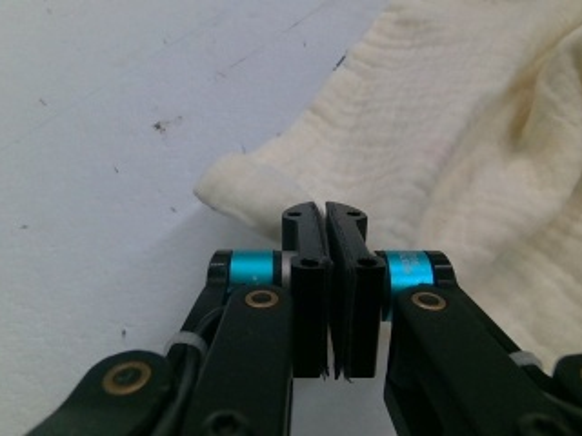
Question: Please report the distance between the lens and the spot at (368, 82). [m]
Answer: 0.181 m

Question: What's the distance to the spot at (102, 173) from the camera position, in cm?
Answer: 15.7 cm

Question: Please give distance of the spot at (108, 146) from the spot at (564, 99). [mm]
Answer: 182 mm

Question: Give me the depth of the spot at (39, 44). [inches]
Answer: 7.8 in

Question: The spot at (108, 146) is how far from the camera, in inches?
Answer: 6.5 in

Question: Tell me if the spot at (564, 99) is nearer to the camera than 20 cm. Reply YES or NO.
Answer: YES

